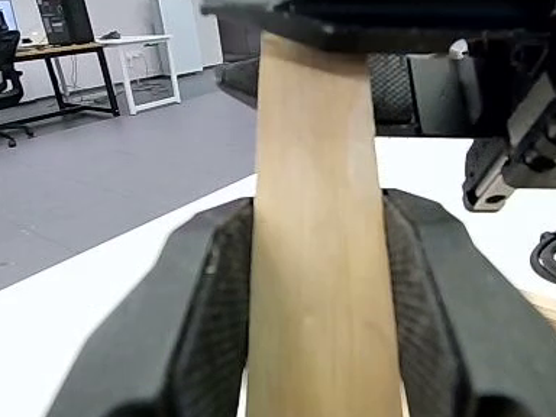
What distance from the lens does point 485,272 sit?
0.066 m

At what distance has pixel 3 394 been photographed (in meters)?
0.319

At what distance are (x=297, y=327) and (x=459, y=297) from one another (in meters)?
0.033

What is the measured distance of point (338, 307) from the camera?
0.084 m

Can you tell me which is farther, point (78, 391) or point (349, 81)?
point (349, 81)

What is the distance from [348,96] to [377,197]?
0.024 metres

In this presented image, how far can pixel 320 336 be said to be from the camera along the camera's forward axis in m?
0.083

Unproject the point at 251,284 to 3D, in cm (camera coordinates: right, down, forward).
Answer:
(-0.5, 1.5, 8.8)

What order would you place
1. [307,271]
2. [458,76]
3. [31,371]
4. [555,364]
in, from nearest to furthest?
[555,364] → [307,271] → [458,76] → [31,371]

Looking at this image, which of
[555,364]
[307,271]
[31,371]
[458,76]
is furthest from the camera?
[31,371]

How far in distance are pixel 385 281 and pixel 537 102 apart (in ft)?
0.249

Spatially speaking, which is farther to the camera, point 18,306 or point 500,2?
point 18,306

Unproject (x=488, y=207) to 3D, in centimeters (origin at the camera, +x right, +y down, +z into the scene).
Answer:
(7.8, 0.0, 15.9)

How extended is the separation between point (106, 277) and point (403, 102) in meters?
0.381

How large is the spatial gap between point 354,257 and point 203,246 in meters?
0.030

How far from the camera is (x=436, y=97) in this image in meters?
0.142

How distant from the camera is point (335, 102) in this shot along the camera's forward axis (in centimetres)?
9.6

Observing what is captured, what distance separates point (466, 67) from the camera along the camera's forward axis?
0.143 m

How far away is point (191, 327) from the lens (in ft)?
0.205

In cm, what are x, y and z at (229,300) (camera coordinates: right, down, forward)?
(-0.8, 1.6, 7.7)

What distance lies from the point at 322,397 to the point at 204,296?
0.031m

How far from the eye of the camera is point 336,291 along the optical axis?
8.5 cm

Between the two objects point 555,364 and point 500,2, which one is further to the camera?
point 500,2
